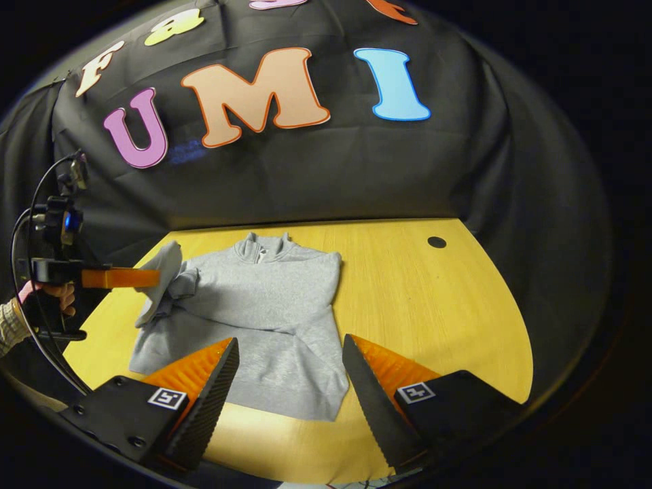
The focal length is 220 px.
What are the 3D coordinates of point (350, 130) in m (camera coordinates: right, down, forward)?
(0.081, -0.349, 0.521)

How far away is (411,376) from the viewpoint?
88 mm

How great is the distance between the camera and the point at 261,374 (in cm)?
26.7

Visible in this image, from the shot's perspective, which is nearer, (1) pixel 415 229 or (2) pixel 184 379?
(2) pixel 184 379

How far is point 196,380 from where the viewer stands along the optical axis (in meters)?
0.074

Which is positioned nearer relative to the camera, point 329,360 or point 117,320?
point 329,360

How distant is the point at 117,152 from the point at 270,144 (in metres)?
0.573

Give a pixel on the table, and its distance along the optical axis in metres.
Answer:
(449, 326), 0.329 metres

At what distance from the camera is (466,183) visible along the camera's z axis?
57.9cm

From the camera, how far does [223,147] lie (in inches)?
20.57

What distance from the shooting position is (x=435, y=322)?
34.0 centimetres

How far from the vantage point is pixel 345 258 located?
0.520m

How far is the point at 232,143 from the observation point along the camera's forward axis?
1.708ft

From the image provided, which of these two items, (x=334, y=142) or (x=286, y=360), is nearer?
(x=286, y=360)

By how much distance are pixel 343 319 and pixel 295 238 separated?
327 mm

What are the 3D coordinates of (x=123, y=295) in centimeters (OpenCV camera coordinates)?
(-60.1, 17.7, 42.8)

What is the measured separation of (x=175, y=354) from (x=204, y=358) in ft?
1.000

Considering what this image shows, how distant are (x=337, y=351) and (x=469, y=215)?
674 mm
